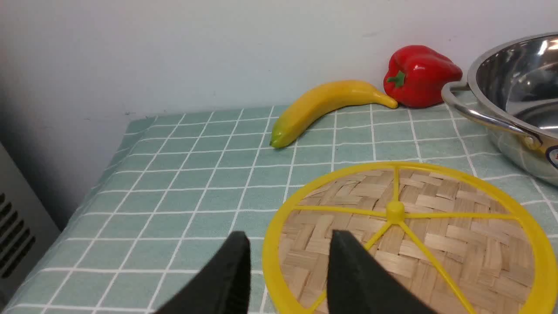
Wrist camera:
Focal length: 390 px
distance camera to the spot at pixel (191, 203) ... 0.421 metres.
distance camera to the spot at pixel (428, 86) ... 0.487 metres.
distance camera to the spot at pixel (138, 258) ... 0.364 metres.
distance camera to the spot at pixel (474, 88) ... 0.379 metres.
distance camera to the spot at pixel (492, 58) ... 0.444 metres.
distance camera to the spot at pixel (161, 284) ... 0.334 metres.
